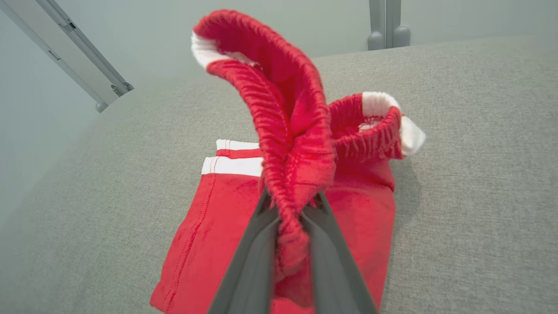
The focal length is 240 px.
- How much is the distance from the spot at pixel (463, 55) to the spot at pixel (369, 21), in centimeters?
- 37.8 cm
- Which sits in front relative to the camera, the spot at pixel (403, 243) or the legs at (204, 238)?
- the spot at pixel (403, 243)
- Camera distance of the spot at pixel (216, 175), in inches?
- 10.3 in
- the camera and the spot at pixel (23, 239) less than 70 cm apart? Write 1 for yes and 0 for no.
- 1
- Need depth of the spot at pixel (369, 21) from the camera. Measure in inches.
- 23.2 in
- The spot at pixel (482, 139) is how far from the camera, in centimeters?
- 19.7 cm
